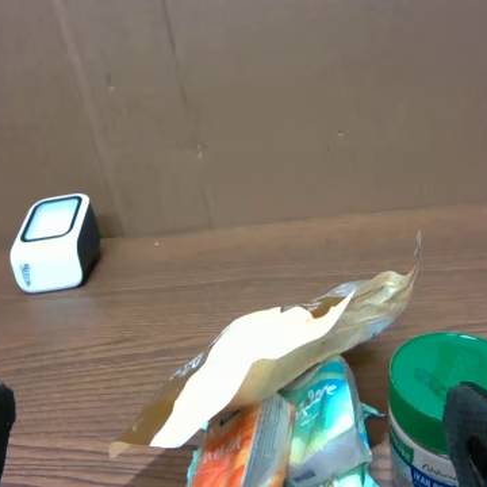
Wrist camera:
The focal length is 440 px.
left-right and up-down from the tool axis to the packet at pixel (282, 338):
2.1 cm to the right, 5.9 cm down
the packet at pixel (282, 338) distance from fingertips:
11.9 cm
